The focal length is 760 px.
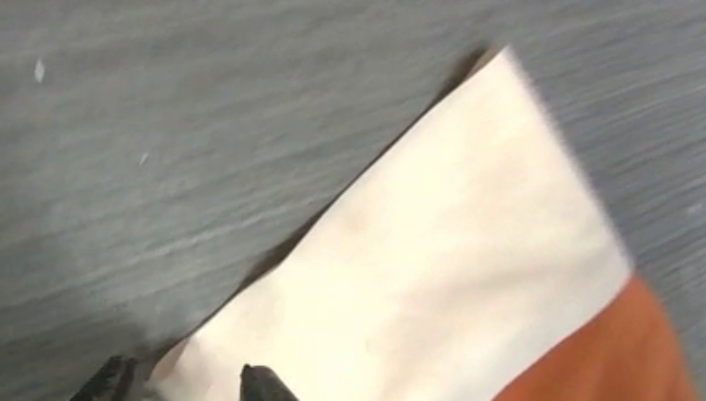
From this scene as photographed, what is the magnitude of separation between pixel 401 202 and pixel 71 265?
0.089 meters

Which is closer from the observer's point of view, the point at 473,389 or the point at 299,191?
the point at 299,191

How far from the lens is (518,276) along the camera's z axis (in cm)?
22.7

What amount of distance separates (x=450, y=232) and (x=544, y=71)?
57 mm

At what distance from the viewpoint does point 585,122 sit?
250 mm

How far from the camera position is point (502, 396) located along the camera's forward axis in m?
0.222

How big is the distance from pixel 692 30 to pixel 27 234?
0.229m

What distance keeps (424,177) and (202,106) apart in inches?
2.64

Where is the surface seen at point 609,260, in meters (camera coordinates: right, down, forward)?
(0.076, 0.019, 0.249)

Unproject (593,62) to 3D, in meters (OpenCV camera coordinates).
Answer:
(0.070, -0.040, 0.252)

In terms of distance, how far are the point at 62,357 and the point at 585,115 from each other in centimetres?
17.2

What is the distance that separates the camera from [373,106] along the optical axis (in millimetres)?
199

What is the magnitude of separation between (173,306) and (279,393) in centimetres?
5.4

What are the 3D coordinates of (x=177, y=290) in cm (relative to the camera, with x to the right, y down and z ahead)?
(-3.9, 2.0, 16.5)

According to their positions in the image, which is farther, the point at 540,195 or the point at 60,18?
the point at 540,195

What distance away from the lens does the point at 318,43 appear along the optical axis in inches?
7.39

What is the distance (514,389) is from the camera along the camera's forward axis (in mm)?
225

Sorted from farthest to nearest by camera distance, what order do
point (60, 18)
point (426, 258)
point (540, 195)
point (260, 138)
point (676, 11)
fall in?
point (676, 11)
point (540, 195)
point (426, 258)
point (260, 138)
point (60, 18)

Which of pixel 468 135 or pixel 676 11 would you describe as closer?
pixel 468 135

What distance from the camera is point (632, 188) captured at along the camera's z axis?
10.51 inches

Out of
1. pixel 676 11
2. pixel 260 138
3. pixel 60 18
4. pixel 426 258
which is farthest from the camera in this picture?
pixel 676 11

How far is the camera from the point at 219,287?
172mm

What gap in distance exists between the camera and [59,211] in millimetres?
148
